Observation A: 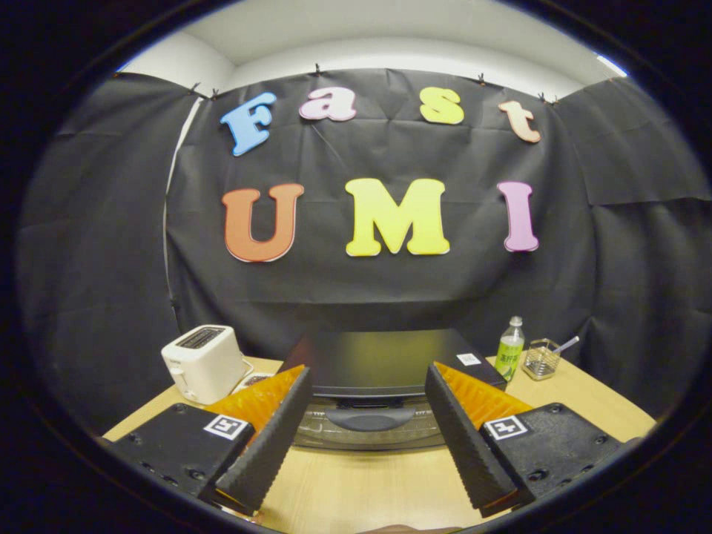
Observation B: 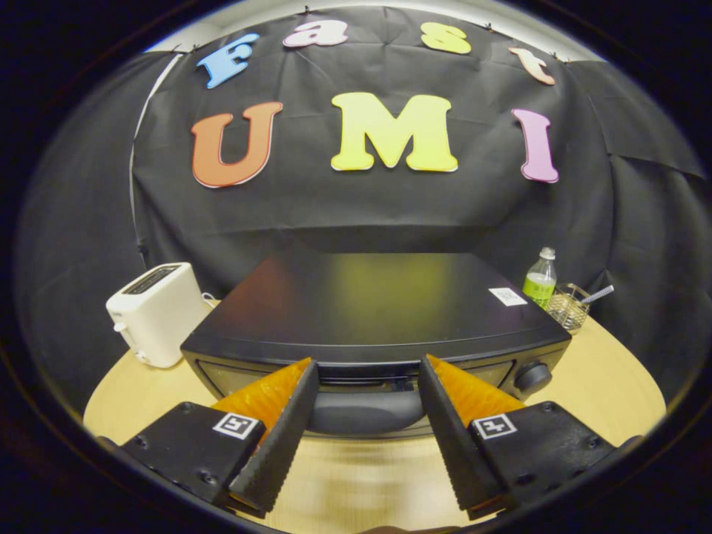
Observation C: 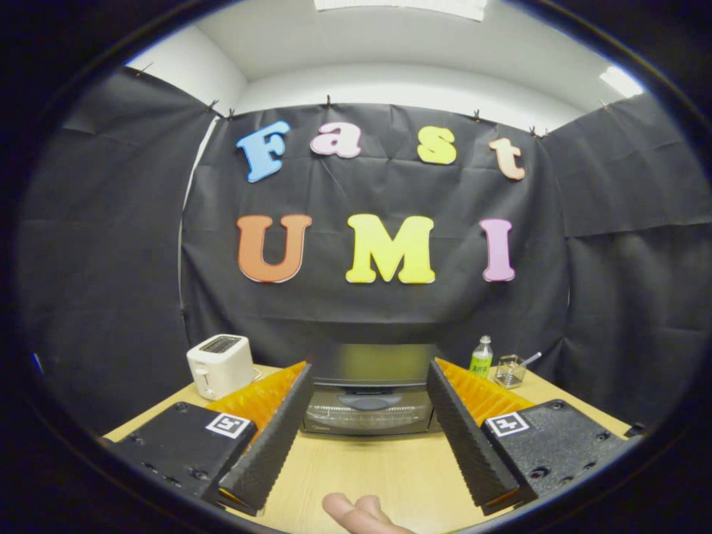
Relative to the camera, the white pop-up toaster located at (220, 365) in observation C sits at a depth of 481 mm.
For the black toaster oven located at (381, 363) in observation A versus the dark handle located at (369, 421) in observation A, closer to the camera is the dark handle.
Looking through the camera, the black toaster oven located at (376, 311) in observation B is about 200 mm away.
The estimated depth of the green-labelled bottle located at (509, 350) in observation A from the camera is 439 mm.
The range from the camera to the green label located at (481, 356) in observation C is 567 mm.
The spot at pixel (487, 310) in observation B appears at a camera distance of 192 mm.
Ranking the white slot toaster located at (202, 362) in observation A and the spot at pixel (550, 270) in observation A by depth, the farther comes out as the spot at pixel (550, 270) in observation A.
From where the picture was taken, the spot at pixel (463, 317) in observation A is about 762 mm away.
